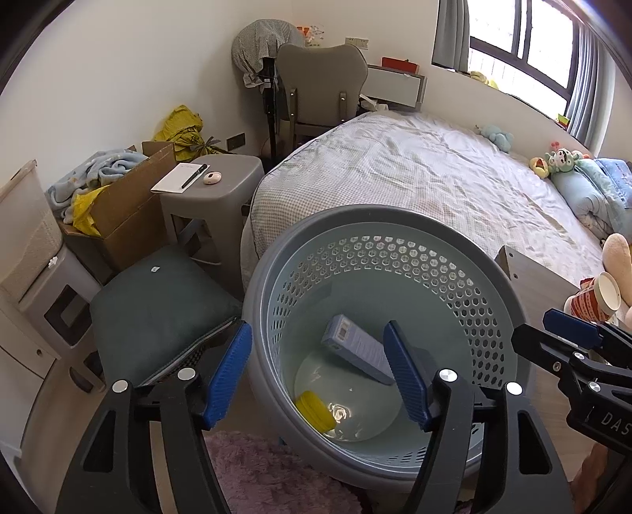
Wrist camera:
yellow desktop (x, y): Not found.
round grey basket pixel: (x=379, y=222)
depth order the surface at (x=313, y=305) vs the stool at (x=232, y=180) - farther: The stool at (x=232, y=180).
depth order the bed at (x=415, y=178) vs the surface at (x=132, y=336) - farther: The bed at (x=415, y=178).
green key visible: No.
